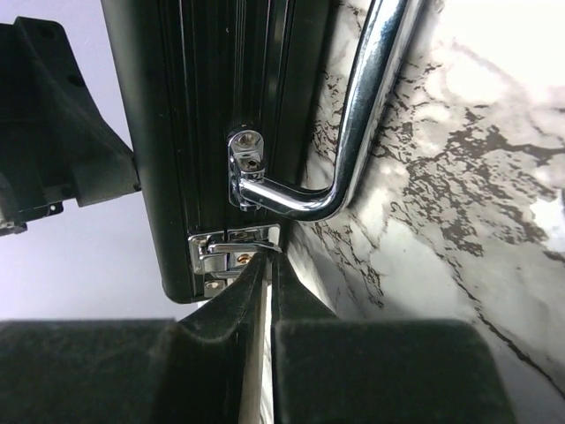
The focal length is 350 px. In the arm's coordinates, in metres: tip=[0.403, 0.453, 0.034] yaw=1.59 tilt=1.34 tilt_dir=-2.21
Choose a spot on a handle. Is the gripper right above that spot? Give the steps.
Handle: pixel (391, 18)
Spot straight below the gripper: (310, 254)
Error right in the picture ≈ 0.067 m
Error up in the picture ≈ 0.076 m
Picture right, in the arm's axes = (cos(yaw), sin(yaw)) = (cos(1.59), sin(1.59)) = (-0.019, 1.000)
Picture up, in the arm's axes = (-sin(yaw), cos(yaw)) = (-1.000, -0.019)
Move = error right * picture right + error up * picture up = 0.067 * (-0.019, 1.000) + 0.076 * (-1.000, -0.019) = (-0.077, 0.066) m
Target = tip + move = (0.403, 0.453) + (-0.077, 0.066) = (0.326, 0.519) m
Length of the move = sqrt((-0.077)^2 + 0.066^2) = 0.101 m
Lined up (within 0.02 m)? 0.101 >= 0.02, so no
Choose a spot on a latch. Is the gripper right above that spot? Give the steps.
Latch: pixel (221, 253)
Spot straight below the gripper: (310, 254)
Error right in the picture ≈ -0.015 m
Error up in the picture ≈ -0.001 m
Picture right, in the arm's axes = (cos(yaw), sin(yaw)) = (cos(1.59), sin(1.59)) = (-0.019, 1.000)
Picture up, in the arm's axes = (-sin(yaw), cos(yaw)) = (-1.000, -0.019)
Move = error right * picture right + error up * picture up = -0.015 * (-0.019, 1.000) + (-0.001) * (-1.000, -0.019) = (0.001, -0.015) m
Target = tip + move = (0.403, 0.453) + (0.001, -0.015) = (0.404, 0.438) m
Length of the move = sqrt(0.001^2 + (-0.015)^2) = 0.015 m
Lined up (within 0.02 m)? 0.015 < 0.02, so yes
